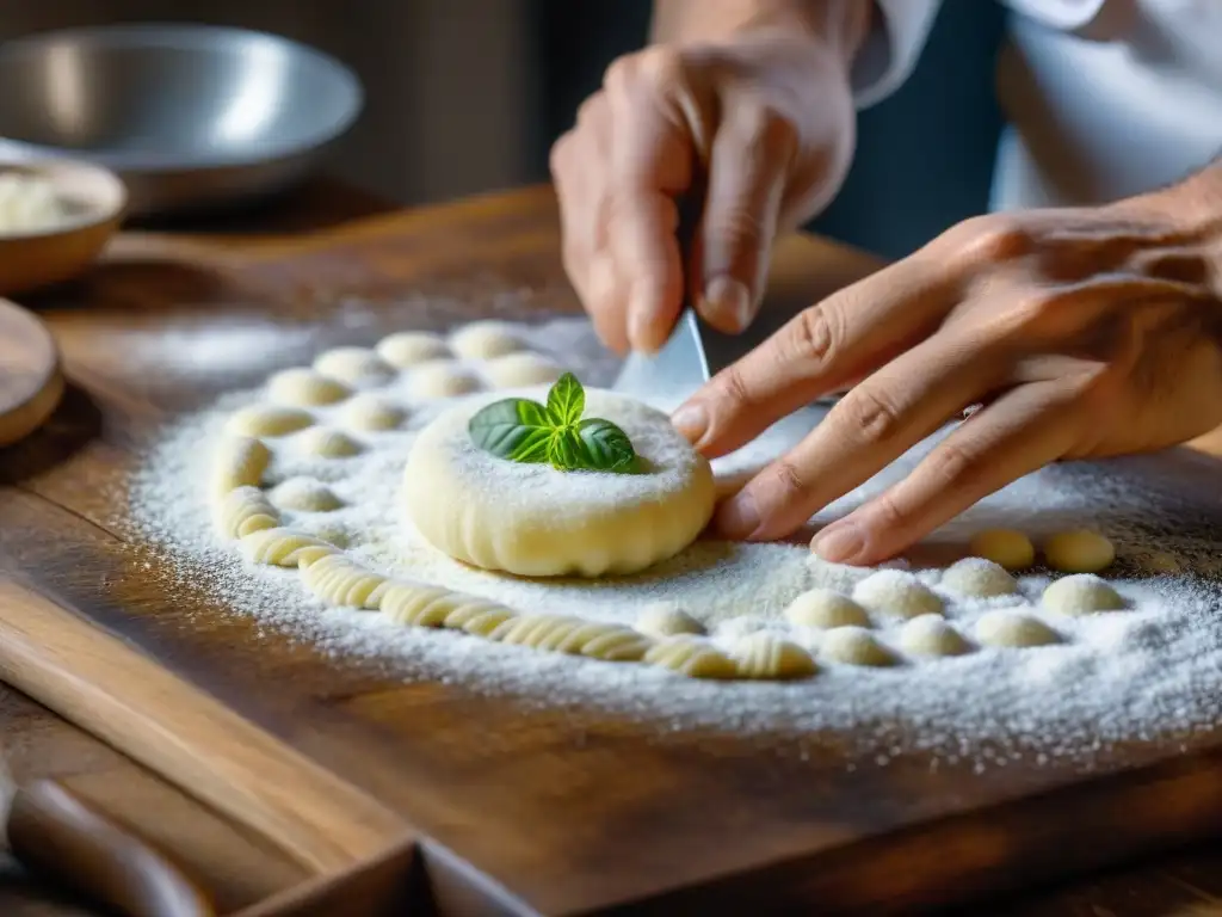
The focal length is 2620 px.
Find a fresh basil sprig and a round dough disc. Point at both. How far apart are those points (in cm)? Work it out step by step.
Fresh basil sprig: pixel (553, 431), depth ≈ 89.6 cm
Round dough disc: pixel (557, 500), depth ≈ 87.5 cm
Difference in the image plane ≈ 2.3 cm
Depth difference = 89.6 - 87.5 = 2.1 cm
Straight-line distance = √(difference in the image plane² + depth difference²) = √(2.3² + 2.1²) = 3.1 cm
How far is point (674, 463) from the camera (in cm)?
90.2
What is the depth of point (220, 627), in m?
0.849
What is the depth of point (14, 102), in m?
1.270
